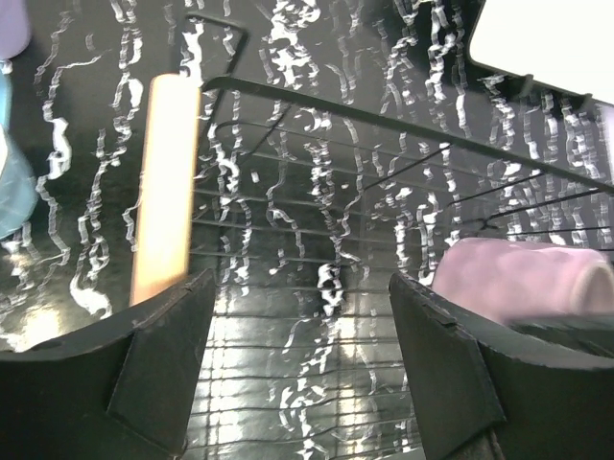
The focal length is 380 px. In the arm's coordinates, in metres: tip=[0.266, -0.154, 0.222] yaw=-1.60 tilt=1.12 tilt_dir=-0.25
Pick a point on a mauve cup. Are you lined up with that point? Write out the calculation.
Mauve cup: pixel (504, 280)
Spot straight below the gripper: (208, 296)
Gap right in the picture: about 0.140 m
Gap up in the picture: about 0.008 m
Picture right, in the arm's axes = (cos(yaw), sin(yaw)) = (cos(-1.60), sin(-1.60)) = (-0.029, -1.000)
Picture up, in the arm's axes = (-sin(yaw), cos(yaw)) = (1.000, -0.029)
Move = gap right * picture right + gap up * picture up = 0.140 * (-0.029, -1.000) + 0.008 * (1.000, -0.029) = (0.004, -0.140) m
Target = tip + move = (0.266, -0.154) + (0.004, -0.140) = (0.270, -0.294) m
Length of the move = sqrt(0.004^2 + (-0.140)^2) = 0.140 m
Lined up (within 0.02 m)? 0.140 >= 0.02, so no
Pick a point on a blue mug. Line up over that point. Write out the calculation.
Blue mug: pixel (17, 184)
Spot straight below the gripper: (208, 296)
Gap right in the picture: about -0.134 m
Gap up in the picture: about 0.062 m
Picture right, in the arm's axes = (cos(yaw), sin(yaw)) = (cos(-1.60), sin(-1.60)) = (-0.029, -1.000)
Picture up, in the arm's axes = (-sin(yaw), cos(yaw)) = (1.000, -0.029)
Move = gap right * picture right + gap up * picture up = -0.134 * (-0.029, -1.000) + 0.062 * (1.000, -0.029) = (0.066, 0.132) m
Target = tip + move = (0.266, -0.154) + (0.066, 0.132) = (0.332, -0.022) m
Length of the move = sqrt(0.066^2 + 0.132^2) = 0.148 m
Already lined up (within 0.02 m)? 0.148 >= 0.02, so no
